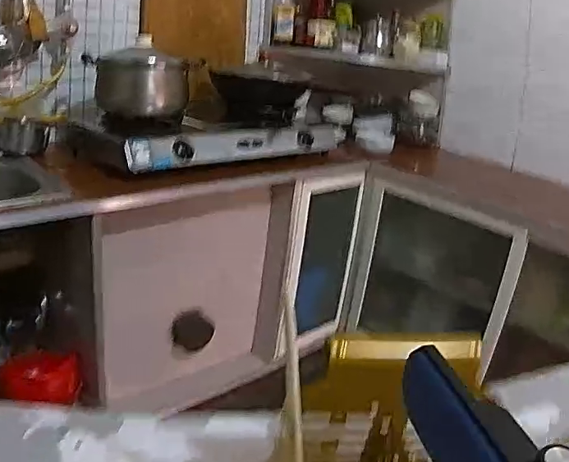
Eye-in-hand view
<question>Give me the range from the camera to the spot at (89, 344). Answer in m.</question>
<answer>1.12</answer>
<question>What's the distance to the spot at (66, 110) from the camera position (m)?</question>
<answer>1.38</answer>
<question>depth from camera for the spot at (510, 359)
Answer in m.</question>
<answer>1.37</answer>
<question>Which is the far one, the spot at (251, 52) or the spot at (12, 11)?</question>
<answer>spot at (251, 52)</answer>
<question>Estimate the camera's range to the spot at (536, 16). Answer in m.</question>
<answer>1.60</answer>
